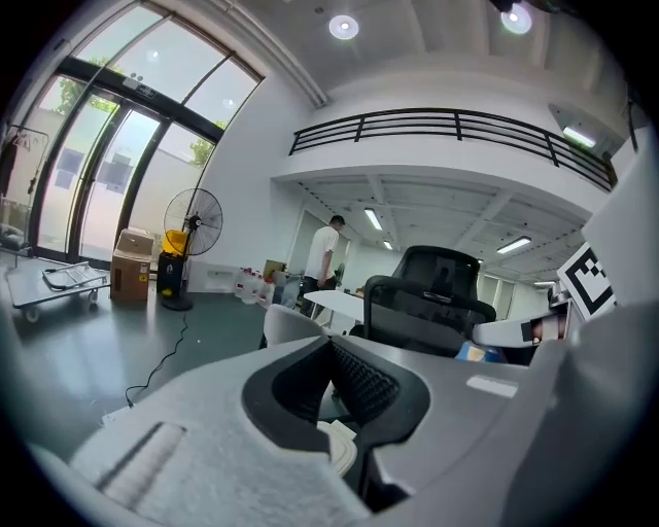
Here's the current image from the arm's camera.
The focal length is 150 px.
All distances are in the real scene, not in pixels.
Operator: How far is pixel [417, 240] located from pixel [274, 227]?
Robot: approximately 15.4ft
Operator: Compute the depth of pixel [417, 240] in camera coordinates.
Robot: approximately 16.6ft
Operator: Between pixel [227, 330] and pixel [453, 220], what's the distance?
Robot: approximately 14.8ft
Operator: the depth at pixel [303, 257]?
Robot: approximately 14.4ft
Operator: Would you say pixel [227, 330] sits under 2ft away from the camera?
Robot: no
Operator: Compute the depth of pixel [230, 326] in camera coordinates.
Robot: approximately 5.1ft
Operator: In this image, is pixel [274, 227] over 20ft away from the camera?
Robot: no
Operator: Need to know how much deeper pixel [453, 220] is than pixel [233, 162].
Robot: approximately 2.4ft
